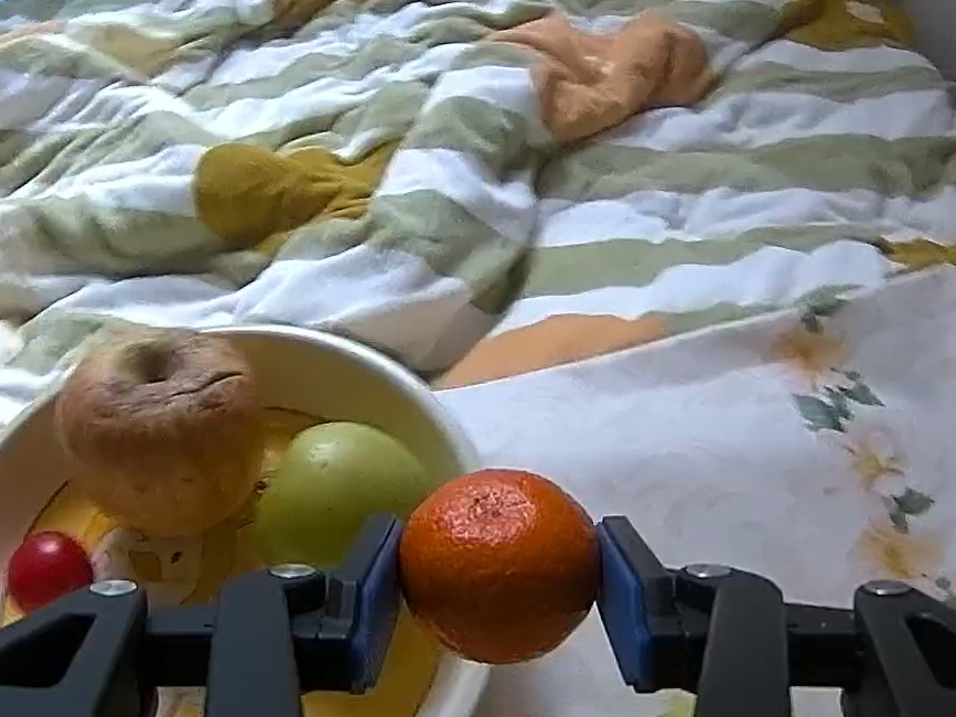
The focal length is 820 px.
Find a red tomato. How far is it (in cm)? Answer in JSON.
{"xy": [50, 565], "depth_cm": 23.3}
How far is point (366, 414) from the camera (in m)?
0.283
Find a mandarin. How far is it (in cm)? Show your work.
Location: (496, 555)
Endpoints: (431, 494), (569, 633)
Size in the image = √((569 - 431)² + (633 - 494)²) = 196 px
Physical size ≈ 3.2 cm
Distance from the camera = focal length × physical size / size in the image = 820 × 3.2 / 196 = 13.4 cm
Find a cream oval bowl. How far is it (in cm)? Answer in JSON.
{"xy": [307, 371], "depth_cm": 29.1}
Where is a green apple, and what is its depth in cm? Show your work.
Location: (337, 475)
Endpoints: (257, 539), (400, 443)
Size in the image = √((400 - 257)² + (539 - 443)²) = 172 px
Physical size ≈ 5.2 cm
Distance from the camera = focal length × physical size / size in the image = 820 × 5.2 / 172 = 24.8 cm
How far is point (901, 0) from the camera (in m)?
1.065
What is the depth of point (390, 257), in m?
0.543
